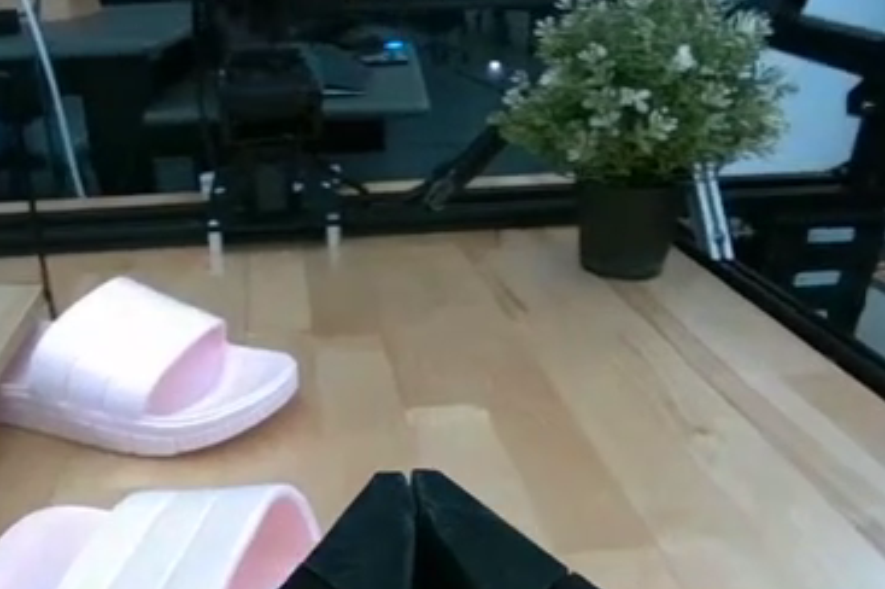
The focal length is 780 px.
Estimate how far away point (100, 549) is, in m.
0.286
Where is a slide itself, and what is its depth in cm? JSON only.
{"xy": [129, 382], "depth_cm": 41.6}
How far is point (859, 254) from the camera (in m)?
0.776
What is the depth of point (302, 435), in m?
0.442
